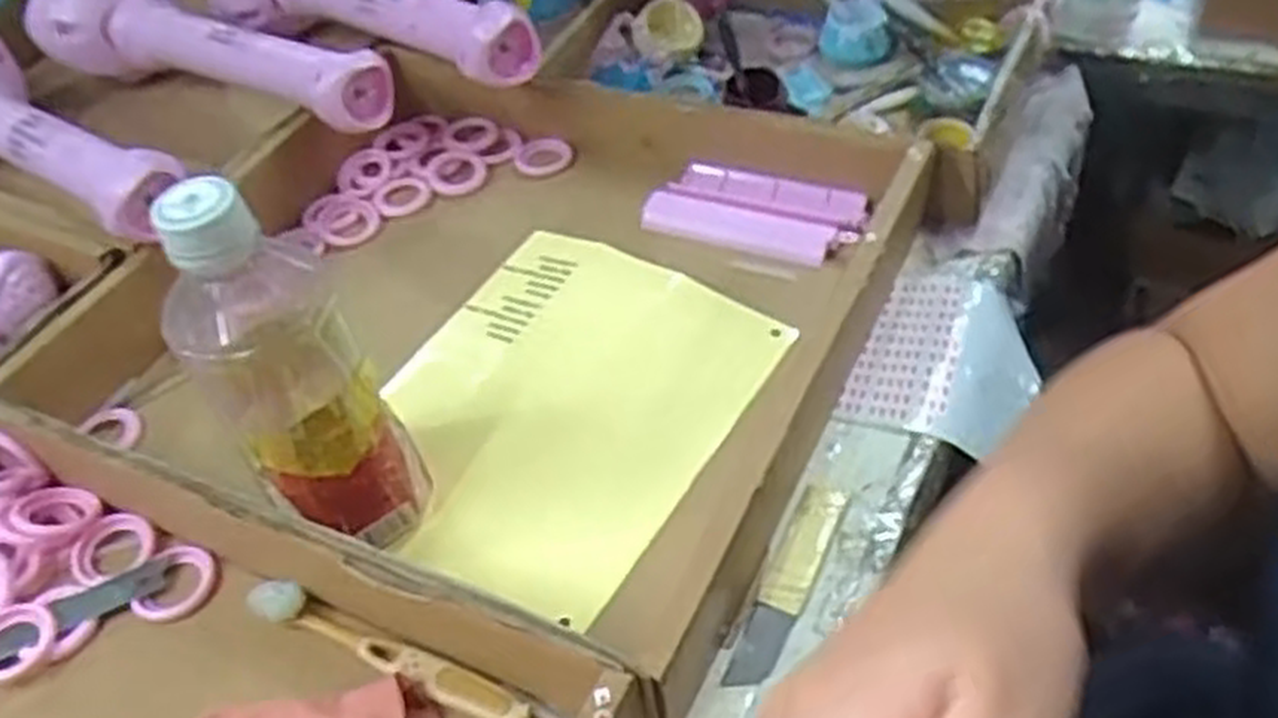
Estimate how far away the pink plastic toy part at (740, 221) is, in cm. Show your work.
Edges: (649, 195), (863, 235)
Actual size ~ 12.6 cm
Size in the image = sqrt((863 - 649)**2 + (235 - 195)**2) = 218 px
Focal length ~ 1040 px
Distance = focal length * actual size / size in the image = 1040 * 12.6 / 218 = 60.1 cm
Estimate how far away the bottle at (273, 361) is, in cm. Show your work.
Edges: (192, 177), (378, 547)
Actual size ~ 16.7 cm
Size in the image = sqrt((378 - 192)**2 + (547 - 177)**2) = 414 px
Distance = focal length * actual size / size in the image = 1040 * 16.7 / 414 = 42.0 cm
